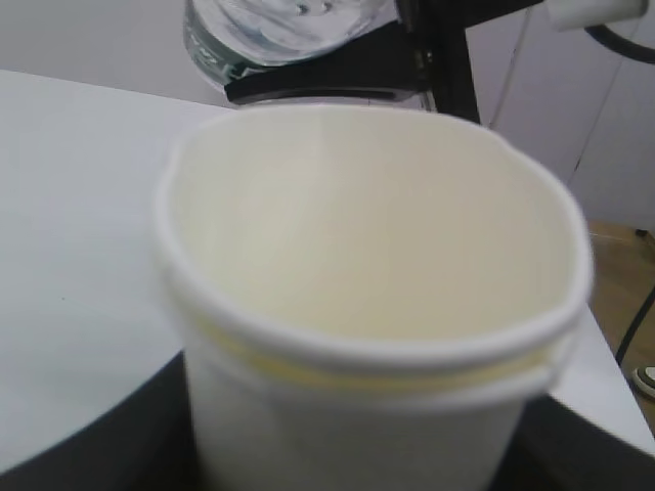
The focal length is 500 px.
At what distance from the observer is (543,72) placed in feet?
5.402

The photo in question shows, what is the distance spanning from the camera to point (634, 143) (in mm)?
1789

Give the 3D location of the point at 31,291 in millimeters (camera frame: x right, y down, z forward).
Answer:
(-146, 31, 250)

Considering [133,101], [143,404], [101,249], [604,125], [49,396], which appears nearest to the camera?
[143,404]

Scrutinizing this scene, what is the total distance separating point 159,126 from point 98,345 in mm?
280

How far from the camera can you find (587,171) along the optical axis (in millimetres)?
1859

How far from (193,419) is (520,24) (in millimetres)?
1727

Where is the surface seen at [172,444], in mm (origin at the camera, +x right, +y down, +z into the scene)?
(-22, 30, 71)

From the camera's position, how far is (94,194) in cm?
34.0

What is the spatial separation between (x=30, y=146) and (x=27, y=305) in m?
0.194

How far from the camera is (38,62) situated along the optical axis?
0.652m

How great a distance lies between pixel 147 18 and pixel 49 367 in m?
0.643

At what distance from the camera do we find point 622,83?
168.3 cm

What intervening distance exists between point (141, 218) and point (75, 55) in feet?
1.584

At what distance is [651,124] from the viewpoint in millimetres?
1750

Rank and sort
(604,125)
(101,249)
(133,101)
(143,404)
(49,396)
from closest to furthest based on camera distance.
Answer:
(143,404) < (49,396) < (101,249) < (133,101) < (604,125)

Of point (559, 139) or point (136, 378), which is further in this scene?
point (559, 139)

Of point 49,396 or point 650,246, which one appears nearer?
point 49,396

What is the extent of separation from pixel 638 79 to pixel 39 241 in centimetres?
189.2

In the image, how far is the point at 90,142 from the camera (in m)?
0.407

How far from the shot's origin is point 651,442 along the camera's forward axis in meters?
0.216

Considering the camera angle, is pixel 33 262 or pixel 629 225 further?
pixel 629 225

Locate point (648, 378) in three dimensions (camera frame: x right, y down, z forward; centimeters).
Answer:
(81.4, 38.2, 128.9)
